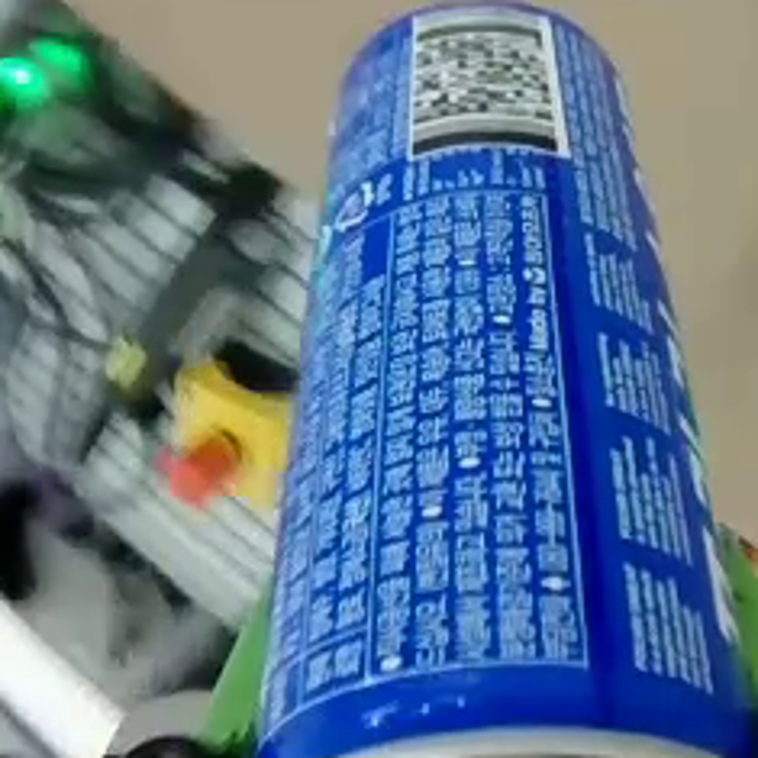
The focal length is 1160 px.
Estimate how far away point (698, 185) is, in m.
0.413
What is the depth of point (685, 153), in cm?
41.0
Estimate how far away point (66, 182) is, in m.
0.690
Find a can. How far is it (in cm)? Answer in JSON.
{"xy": [514, 730], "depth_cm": 11.3}
